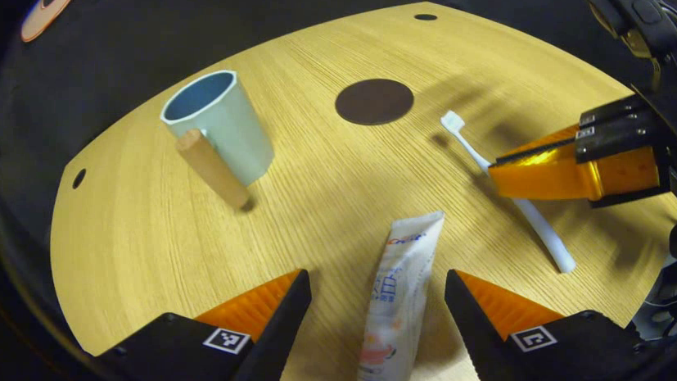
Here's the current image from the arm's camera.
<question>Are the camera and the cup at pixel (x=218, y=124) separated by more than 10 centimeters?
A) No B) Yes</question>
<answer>B)</answer>
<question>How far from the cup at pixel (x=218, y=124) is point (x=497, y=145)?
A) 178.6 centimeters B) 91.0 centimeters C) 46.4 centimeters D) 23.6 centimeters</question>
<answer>D)</answer>
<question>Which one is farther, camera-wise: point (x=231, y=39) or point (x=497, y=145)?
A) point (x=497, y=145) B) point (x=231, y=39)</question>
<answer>B)</answer>
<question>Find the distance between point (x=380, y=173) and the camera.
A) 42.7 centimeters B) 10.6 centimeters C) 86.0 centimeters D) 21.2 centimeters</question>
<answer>D)</answer>
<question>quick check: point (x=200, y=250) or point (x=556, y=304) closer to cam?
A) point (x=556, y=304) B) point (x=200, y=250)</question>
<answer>A)</answer>
